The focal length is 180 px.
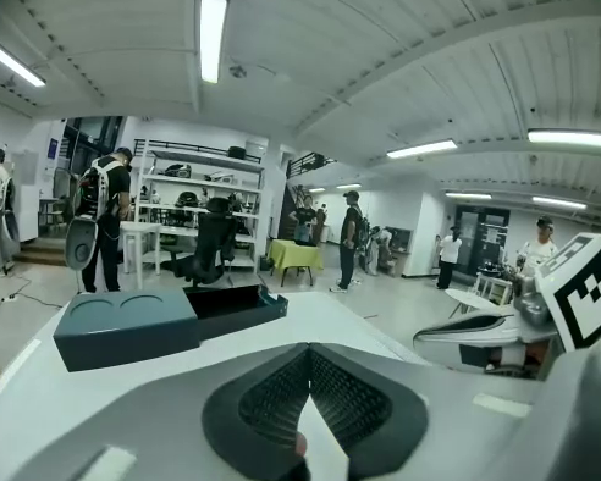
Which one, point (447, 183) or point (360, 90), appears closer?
point (360, 90)

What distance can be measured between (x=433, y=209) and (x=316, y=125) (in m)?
4.024

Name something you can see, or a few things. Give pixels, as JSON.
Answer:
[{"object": "box", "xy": [126, 324]}]

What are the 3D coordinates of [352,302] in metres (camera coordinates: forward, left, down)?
(2.555, -0.763, 0.908)

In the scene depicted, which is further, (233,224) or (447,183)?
(447,183)

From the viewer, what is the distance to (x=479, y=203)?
15.244 ft

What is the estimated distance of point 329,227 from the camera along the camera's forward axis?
6.280 m

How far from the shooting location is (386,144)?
11.016 feet

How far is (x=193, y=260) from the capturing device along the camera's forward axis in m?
1.579

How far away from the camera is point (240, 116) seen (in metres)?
3.097

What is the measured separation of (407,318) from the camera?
2.225 metres

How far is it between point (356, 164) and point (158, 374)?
15.801ft

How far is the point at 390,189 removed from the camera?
5002mm

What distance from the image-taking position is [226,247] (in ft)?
7.063

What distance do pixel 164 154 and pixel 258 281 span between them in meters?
2.492

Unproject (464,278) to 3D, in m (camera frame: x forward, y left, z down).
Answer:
(4.886, -5.600, 1.224)

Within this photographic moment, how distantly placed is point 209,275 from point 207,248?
0.259 m
